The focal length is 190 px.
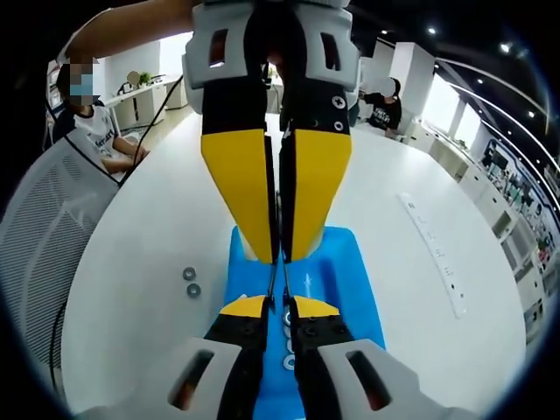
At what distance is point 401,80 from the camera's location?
2.40 m

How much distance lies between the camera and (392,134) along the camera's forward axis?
64.63 inches

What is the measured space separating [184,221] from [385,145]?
2.311ft

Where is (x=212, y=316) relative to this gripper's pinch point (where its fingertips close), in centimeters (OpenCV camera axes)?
(-7.2, 3.7, 2.6)

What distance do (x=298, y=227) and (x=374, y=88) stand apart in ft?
7.21

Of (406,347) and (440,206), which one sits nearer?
(406,347)

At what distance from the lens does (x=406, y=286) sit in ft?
0.65

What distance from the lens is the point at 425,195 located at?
0.39 meters

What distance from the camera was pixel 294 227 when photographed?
0.219 feet

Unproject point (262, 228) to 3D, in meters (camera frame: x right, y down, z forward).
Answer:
(-0.007, 0.005, 0.064)

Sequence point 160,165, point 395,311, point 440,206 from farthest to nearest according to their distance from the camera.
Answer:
point 440,206
point 160,165
point 395,311

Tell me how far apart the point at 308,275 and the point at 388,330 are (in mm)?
122

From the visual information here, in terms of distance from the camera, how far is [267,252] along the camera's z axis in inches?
2.65

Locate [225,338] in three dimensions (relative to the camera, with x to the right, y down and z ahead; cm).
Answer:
(-2.3, 5.1, 6.2)

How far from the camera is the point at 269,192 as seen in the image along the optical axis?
0.06 m

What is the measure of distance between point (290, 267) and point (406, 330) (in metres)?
0.17

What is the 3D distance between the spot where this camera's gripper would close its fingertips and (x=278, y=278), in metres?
0.07

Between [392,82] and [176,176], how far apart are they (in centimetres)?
210.2

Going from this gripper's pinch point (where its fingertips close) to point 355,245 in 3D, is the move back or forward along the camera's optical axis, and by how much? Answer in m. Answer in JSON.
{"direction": "forward", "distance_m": 0.047}

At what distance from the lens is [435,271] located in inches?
8.63

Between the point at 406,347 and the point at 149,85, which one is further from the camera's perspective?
the point at 149,85

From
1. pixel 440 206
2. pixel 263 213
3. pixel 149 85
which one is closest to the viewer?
pixel 263 213

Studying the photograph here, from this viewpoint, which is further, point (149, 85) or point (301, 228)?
point (149, 85)

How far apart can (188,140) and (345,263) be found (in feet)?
1.45

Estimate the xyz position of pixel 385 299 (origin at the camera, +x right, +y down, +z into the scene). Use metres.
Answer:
(0.128, 0.105, 0.185)

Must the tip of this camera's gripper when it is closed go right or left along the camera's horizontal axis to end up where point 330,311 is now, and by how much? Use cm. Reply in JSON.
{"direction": "right", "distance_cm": 2.1}

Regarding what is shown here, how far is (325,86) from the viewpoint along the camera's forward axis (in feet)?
0.19
